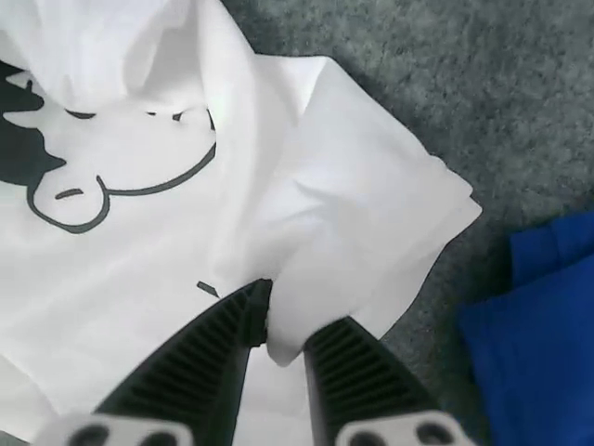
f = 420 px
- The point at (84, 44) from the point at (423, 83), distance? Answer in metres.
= 0.125
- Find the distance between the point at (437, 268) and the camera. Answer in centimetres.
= 18.0
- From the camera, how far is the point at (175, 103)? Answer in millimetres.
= 148
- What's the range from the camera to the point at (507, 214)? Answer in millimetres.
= 180
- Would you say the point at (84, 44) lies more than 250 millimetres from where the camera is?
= Nope
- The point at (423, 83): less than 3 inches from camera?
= Nope
